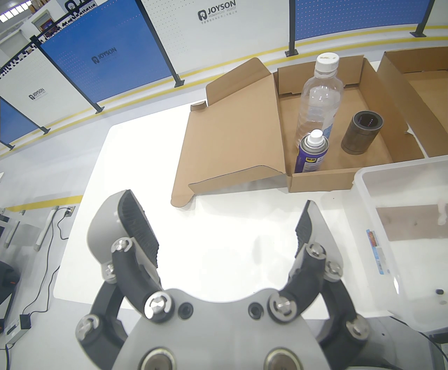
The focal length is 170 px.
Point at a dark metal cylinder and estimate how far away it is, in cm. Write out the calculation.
Pixel: (362, 132)
Opposite edges: (348, 153), (373, 112)
Apparent size = sqrt((373 - 348)**2 + (153 - 112)**2) = 48 px
Actual size ~ 8.4 cm
Depth = focal length * actual size / apparent size = 170 * 8.4 / 48 = 29.8 cm
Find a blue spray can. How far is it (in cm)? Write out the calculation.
Pixel: (312, 152)
Opposite edges: (299, 149), (325, 154)
Apparent size = sqrt((325 - 299)**2 + (154 - 149)**2) = 26 px
Actual size ~ 4.1 cm
Depth = focal length * actual size / apparent size = 170 * 4.1 / 26 = 26.8 cm
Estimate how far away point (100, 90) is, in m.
2.466
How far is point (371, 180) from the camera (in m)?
0.260
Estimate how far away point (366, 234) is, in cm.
23.4
